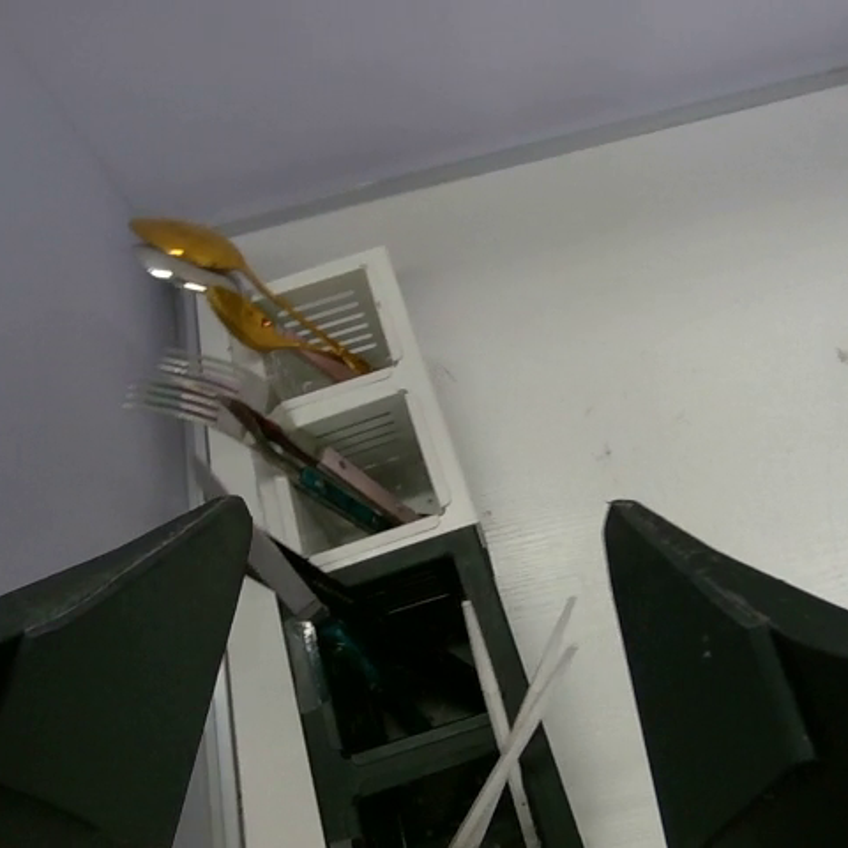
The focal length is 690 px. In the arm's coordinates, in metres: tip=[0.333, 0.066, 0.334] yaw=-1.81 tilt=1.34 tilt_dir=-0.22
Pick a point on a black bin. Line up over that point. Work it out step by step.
Black bin: at (488, 592)
Where the gripper would land: (480, 654)
Error right in the picture: about 0.004 m
Error up in the picture: about 0.029 m
Picture right, in the arm's axes = (cos(yaw), sin(yaw)) = (cos(-1.81), sin(-1.81)) = (-0.237, -0.972)
Picture up, in the arm's axes = (-sin(yaw), cos(yaw)) = (0.972, -0.237)
Move = error right * picture right + error up * picture up = 0.004 * (-0.237, -0.972) + 0.029 * (0.972, -0.237) = (0.027, -0.011) m
New position = tip + move = (0.333, 0.066) + (0.027, -0.011) = (0.360, 0.055) m
Length of the move = sqrt(0.027^2 + (-0.011)^2) = 0.029 m
Lined up to begin with (within 0.02 m)? 0.029 >= 0.02, so no
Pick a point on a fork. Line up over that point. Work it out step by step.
Fork: at (202, 391)
Where the gripper would land: (480, 654)
Error right in the picture: about -0.134 m
Error up in the picture: about 0.122 m
Picture right, in the arm's axes = (cos(yaw), sin(yaw)) = (cos(-1.81), sin(-1.81)) = (-0.237, -0.972)
Picture up, in the arm's axes = (-sin(yaw), cos(yaw)) = (0.972, -0.237)
Move = error right * picture right + error up * picture up = -0.134 * (-0.237, -0.972) + 0.122 * (0.972, -0.237) = (0.150, 0.101) m
New position = tip + move = (0.333, 0.066) + (0.150, 0.101) = (0.483, 0.167) m
Length of the move = sqrt(0.150^2 + 0.101^2) = 0.181 m
Lined up to begin with (within 0.02 m)? 0.181 >= 0.02, so no
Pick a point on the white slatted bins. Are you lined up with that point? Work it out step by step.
White slatted bins: at (355, 313)
Where the gripper would land: (480, 654)
Error right in the picture: about -0.080 m
Error up in the picture: about 0.222 m
Picture right, in the arm's axes = (cos(yaw), sin(yaw)) = (cos(-1.81), sin(-1.81)) = (-0.237, -0.972)
Picture up, in the arm's axes = (-sin(yaw), cos(yaw)) = (0.972, -0.237)
Move = error right * picture right + error up * picture up = -0.080 * (-0.237, -0.972) + 0.222 * (0.972, -0.237) = (0.235, 0.025) m
New position = tip + move = (0.333, 0.066) + (0.235, 0.025) = (0.568, 0.091) m
Length of the move = sqrt(0.235^2 + 0.025^2) = 0.236 m
Lined up (within 0.02 m)? 0.236 >= 0.02, so no
